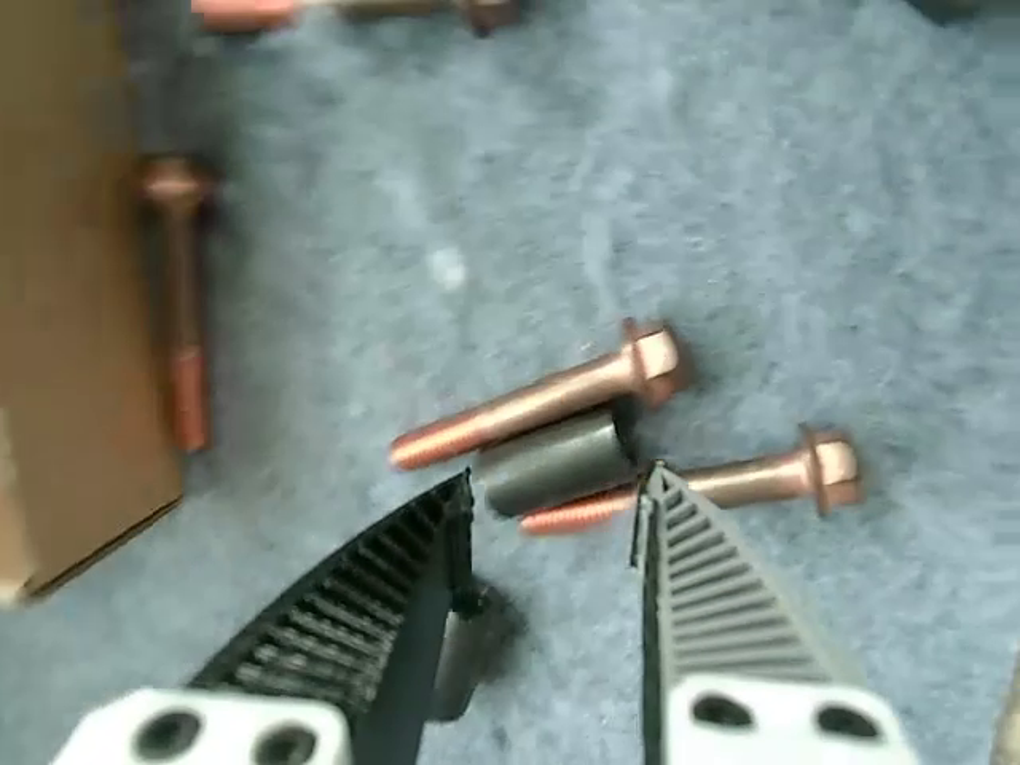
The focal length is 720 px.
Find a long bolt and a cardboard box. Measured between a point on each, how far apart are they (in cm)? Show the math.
Long bolt: pixel (176, 187), depth ≈ 16.2 cm
Cardboard box: pixel (90, 469), depth ≈ 16.8 cm
Gap across the image ≈ 6.8 cm
Depth gap = 16.8 - 16.2 = 0.6 cm
Straight-line distance = sqrt(gap across the image^2 + depth gap^2) = sqrt(6.8^2 + 0.6^2) = 6.8 cm
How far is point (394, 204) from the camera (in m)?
0.165
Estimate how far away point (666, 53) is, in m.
0.142
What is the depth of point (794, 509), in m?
0.162
